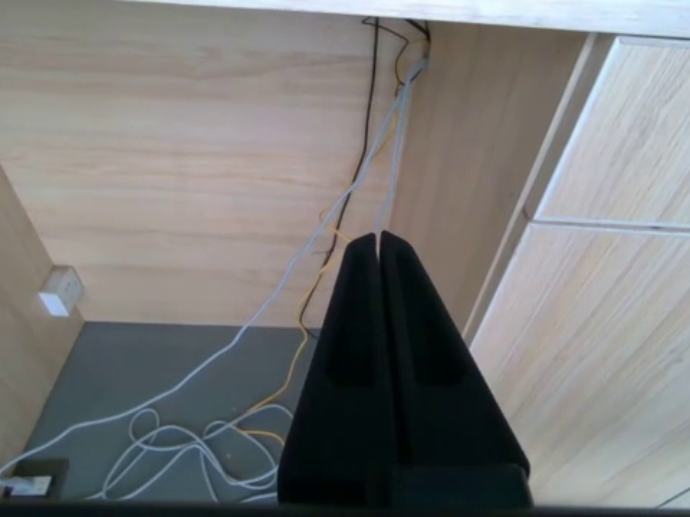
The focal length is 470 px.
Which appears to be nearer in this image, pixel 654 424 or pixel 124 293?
pixel 654 424

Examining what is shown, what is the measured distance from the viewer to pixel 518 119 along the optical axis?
0.355 meters

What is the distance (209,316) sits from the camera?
1.172 meters

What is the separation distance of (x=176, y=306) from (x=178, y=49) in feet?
2.048

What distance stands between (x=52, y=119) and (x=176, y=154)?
20.7 centimetres

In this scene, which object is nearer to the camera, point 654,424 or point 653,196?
point 653,196

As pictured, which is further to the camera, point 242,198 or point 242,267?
point 242,267

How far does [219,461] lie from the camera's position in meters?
0.988

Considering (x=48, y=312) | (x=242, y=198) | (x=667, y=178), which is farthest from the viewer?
(x=48, y=312)

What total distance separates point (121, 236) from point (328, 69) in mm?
567

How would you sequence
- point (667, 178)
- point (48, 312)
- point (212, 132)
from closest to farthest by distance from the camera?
1. point (667, 178)
2. point (212, 132)
3. point (48, 312)

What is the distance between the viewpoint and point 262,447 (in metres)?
1.009

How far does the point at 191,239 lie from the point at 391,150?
0.460 metres

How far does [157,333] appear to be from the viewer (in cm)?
115.6

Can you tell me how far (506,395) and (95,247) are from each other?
2.890ft

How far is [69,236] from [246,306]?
0.405 m

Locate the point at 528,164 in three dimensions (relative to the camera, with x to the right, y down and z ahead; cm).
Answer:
(12.5, -6.5, 33.4)

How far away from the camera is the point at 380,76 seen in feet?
2.412

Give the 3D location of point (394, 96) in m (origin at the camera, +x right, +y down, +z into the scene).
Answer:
(0.074, -0.252, 0.756)

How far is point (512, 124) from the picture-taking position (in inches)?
14.31

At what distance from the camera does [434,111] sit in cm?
61.5

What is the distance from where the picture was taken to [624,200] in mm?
342

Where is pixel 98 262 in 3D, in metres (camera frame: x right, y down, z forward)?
(-0.549, 0.009, 1.048)
